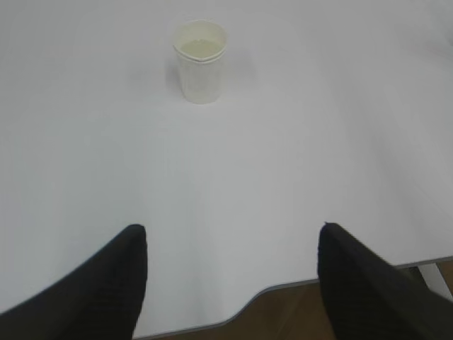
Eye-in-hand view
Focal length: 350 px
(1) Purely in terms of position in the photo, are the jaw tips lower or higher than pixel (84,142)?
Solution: lower
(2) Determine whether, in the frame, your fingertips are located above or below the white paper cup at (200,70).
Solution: below
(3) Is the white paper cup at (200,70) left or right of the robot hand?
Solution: left
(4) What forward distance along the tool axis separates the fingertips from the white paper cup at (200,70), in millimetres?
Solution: 322
